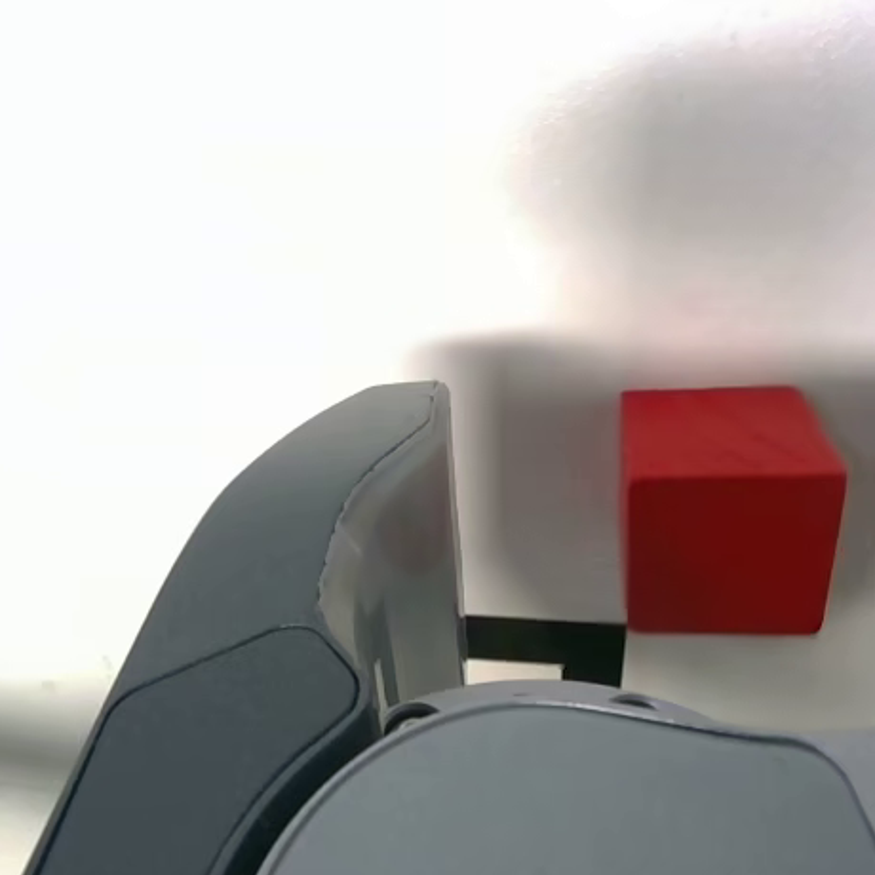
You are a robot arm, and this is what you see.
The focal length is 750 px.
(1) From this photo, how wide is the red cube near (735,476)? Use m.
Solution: 0.042 meters
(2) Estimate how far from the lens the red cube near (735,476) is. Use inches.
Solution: 5.7 inches
